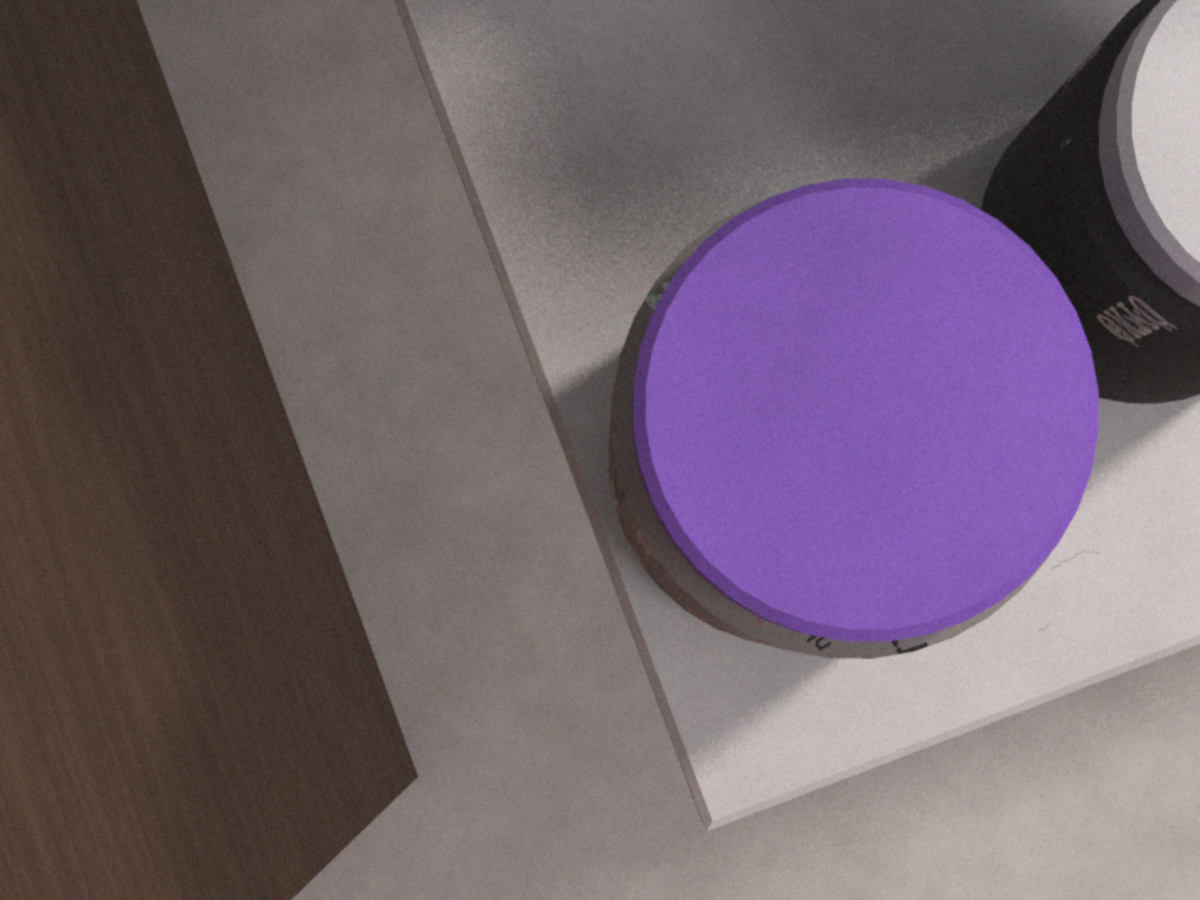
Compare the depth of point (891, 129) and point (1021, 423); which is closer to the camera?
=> point (1021, 423)
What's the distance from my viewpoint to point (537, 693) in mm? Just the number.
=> 1220
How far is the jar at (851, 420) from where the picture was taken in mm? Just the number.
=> 295
